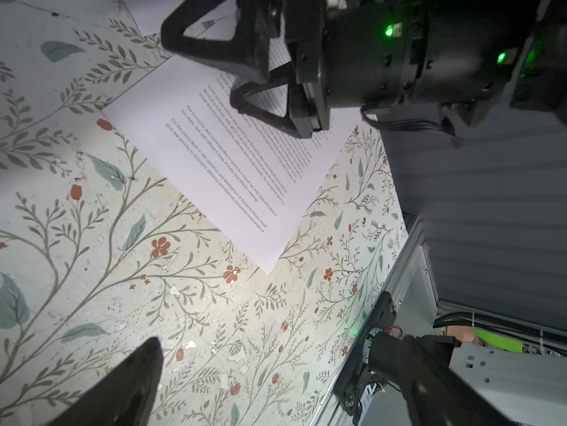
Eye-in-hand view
Operator: Report the depth value at the surface at (97, 398). No need to be exact.
Robot: 6 centimeters
Operator: For this image, determine the depth of the surface at (305, 345). No need to be exact.
Robot: 33 centimeters
Operator: What is the distance between the camera and the surface at (294, 191)? No need to be exact.
Robot: 31 centimeters
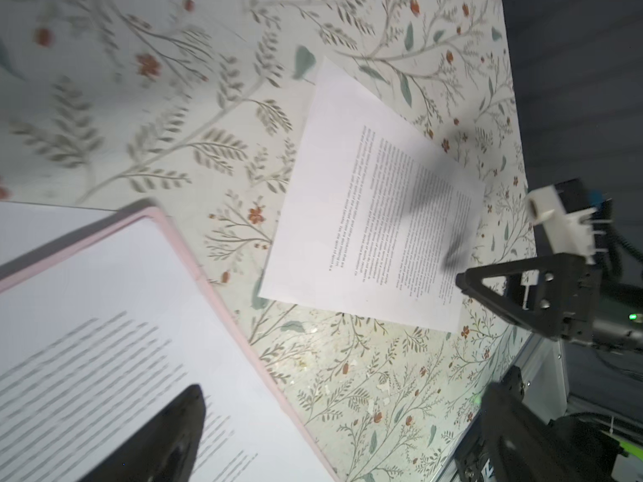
Operator: Report the depth value at the surface at (89, 221). No need to be exact.
Robot: 18 centimeters
Operator: For this image, determine the depth of the surface at (446, 148). No need to be exact.
Robot: 36 centimeters
Operator: What is the distance between the camera and the surface at (211, 128)? No need to be exact.
Robot: 21 centimeters
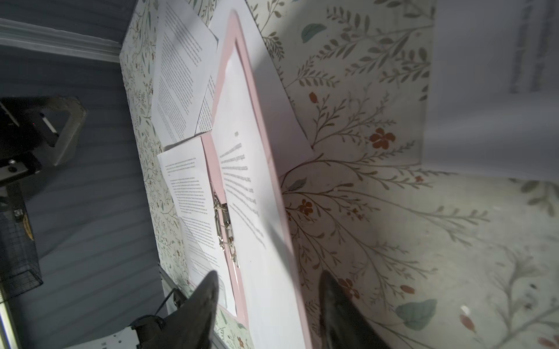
Operator: Report the depth value at the surface at (76, 186). No need to be exact.
Robot: 61 centimeters
Operator: For this image, determine the depth of the surface at (502, 135). No need to be exact.
Robot: 10 centimeters
Operator: What is the distance between the camera and the surface at (502, 25)? No need to be exact.
Robot: 9 centimeters
